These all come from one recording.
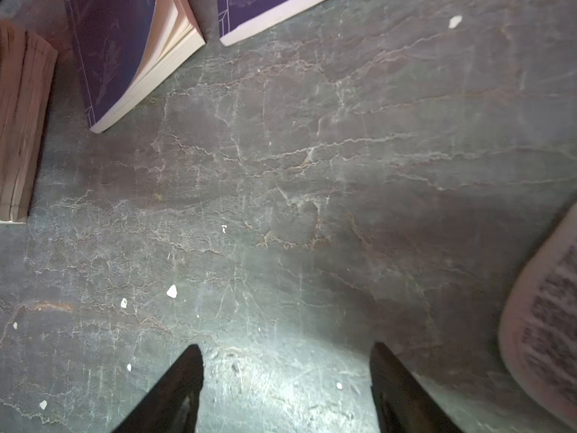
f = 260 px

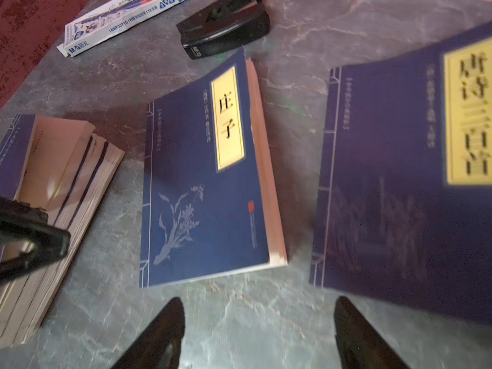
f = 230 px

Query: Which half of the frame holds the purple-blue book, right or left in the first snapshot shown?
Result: Left
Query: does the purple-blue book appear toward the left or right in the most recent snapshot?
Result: Right
